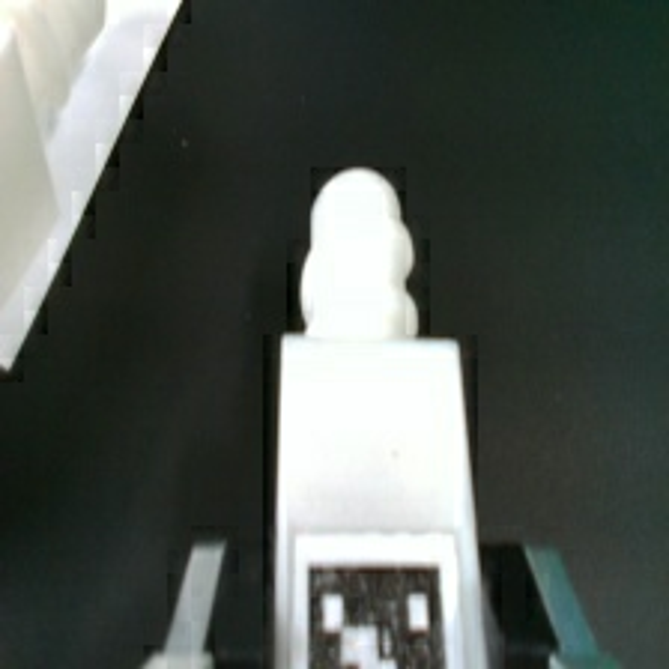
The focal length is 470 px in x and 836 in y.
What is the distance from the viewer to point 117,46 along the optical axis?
12.5cm

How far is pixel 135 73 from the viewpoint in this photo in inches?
4.91

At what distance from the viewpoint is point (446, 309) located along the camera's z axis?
12.7 cm

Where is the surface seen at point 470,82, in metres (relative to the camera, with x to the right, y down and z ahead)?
(0.043, -0.046, 0.155)

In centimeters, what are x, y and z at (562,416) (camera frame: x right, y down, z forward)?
(6.0, 1.3, 12.6)

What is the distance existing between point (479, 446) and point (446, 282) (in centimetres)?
2.7

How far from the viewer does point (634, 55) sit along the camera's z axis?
0.595 ft

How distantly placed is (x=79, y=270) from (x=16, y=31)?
0.100ft

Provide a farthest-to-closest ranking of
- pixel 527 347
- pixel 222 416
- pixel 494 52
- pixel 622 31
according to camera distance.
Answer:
pixel 622 31, pixel 494 52, pixel 527 347, pixel 222 416

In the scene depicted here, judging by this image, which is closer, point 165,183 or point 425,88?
point 165,183

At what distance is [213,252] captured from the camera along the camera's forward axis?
0.378 feet

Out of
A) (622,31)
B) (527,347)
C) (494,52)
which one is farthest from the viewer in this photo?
(622,31)

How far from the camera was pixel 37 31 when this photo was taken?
96mm

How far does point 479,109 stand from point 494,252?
32 millimetres

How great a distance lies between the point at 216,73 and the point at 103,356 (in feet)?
0.18

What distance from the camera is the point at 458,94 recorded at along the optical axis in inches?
5.99

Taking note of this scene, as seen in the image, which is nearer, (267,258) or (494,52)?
(267,258)

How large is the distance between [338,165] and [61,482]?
8.0 centimetres

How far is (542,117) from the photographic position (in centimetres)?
15.8

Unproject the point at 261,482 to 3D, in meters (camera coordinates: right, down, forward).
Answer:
(-0.017, 0.019, 0.102)

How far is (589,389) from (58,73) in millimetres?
139

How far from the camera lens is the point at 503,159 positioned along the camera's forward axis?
148 millimetres
